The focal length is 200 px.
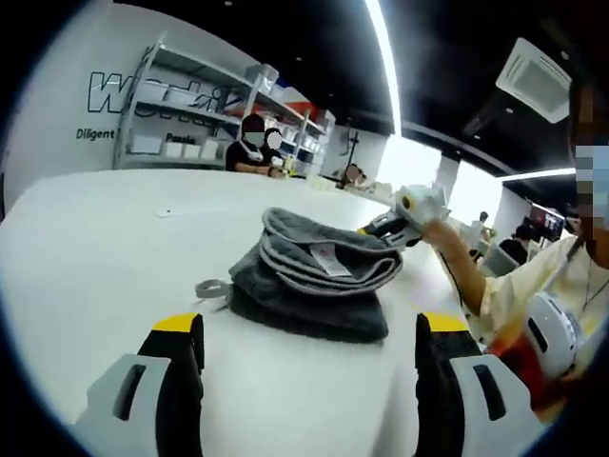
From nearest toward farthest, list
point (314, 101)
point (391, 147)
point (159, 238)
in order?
1. point (159, 238)
2. point (314, 101)
3. point (391, 147)

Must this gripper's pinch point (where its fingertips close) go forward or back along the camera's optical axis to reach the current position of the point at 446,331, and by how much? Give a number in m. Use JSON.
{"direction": "back", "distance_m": 0.050}

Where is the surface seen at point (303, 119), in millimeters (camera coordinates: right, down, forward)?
(-98, -2064, 3426)

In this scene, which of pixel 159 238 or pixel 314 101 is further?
pixel 314 101

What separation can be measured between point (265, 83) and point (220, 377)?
311.3 centimetres

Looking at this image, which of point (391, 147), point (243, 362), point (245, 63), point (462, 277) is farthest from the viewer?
point (391, 147)

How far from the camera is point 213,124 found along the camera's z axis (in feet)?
8.018

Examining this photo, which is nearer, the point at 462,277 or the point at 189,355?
the point at 189,355

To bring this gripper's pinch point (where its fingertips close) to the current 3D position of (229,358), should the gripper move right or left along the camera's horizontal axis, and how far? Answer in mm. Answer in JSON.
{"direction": "left", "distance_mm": 58}

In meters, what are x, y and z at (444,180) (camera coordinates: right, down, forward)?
(3.978, -1.413, 4.795)

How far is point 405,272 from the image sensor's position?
39.0 centimetres

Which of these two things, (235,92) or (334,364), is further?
(235,92)

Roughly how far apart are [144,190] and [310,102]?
506.8cm

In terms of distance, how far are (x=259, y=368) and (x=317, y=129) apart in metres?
4.648

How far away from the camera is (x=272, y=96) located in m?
2.526

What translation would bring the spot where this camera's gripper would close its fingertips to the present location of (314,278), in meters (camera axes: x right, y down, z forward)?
(0.008, -0.005, 0.058)

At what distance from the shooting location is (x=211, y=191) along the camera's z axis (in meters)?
0.589

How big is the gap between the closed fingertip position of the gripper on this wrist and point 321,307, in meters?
0.065

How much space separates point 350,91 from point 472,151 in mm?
3539

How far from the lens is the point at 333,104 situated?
4463mm

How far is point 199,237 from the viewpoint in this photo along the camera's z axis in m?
0.292

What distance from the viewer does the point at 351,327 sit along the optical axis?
178 millimetres

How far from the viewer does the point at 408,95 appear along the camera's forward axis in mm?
3040

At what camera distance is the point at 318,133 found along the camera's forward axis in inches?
179.36

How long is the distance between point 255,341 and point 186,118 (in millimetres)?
2895

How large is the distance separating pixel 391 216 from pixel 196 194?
0.511 meters

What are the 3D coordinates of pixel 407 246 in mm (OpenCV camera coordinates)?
(174, 30, 323)
